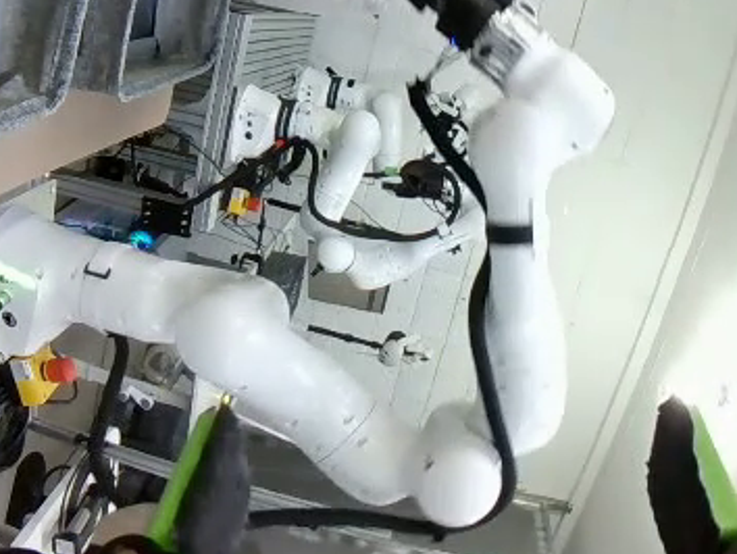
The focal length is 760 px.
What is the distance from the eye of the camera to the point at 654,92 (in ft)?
11.412

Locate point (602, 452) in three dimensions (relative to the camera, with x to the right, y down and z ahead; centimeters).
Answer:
(134.1, 103.1, 414.4)

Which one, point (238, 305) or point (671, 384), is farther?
point (671, 384)

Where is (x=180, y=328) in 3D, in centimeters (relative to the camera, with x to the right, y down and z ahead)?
(-22.2, 6.2, 87.2)

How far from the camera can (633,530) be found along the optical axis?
3.332 m

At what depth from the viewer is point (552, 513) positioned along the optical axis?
4.316 metres

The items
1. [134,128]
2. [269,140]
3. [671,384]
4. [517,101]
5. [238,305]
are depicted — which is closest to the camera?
[517,101]

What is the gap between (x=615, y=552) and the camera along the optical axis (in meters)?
3.463

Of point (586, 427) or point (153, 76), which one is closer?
point (153, 76)

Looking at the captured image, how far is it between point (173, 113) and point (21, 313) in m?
1.178

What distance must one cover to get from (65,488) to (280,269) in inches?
68.46

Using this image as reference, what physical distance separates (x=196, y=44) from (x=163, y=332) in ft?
1.206

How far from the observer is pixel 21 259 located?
888 mm

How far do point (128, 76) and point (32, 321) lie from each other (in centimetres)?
36.0

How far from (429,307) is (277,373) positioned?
302.5 centimetres

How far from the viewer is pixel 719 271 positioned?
315.4cm

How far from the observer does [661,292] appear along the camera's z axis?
3.795 m

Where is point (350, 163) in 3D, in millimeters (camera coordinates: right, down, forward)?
(-48, -302, 2000)

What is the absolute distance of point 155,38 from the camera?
35.31 inches

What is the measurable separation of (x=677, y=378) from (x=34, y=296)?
309.0cm

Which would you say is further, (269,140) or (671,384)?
(671,384)

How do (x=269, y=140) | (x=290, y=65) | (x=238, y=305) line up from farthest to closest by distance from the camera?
(x=290, y=65) > (x=269, y=140) > (x=238, y=305)

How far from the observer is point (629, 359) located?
155.67 inches
